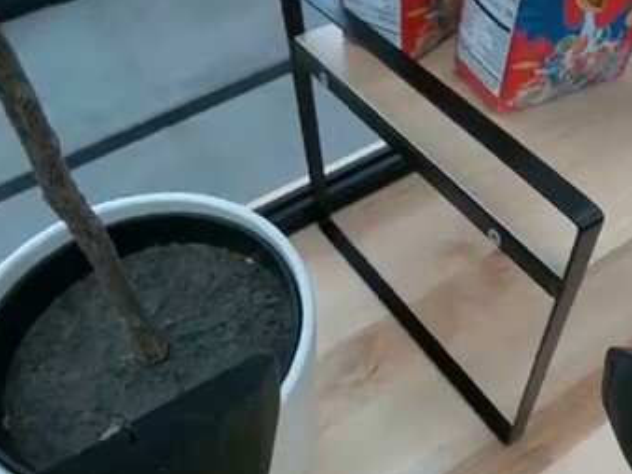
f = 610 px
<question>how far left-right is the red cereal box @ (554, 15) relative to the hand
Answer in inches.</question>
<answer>2.2 in right</answer>
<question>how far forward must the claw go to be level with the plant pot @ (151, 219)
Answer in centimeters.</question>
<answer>roughly 15.8 cm</answer>
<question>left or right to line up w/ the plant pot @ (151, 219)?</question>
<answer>left</answer>
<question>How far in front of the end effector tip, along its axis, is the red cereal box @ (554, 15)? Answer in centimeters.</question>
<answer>roughly 15.9 cm</answer>
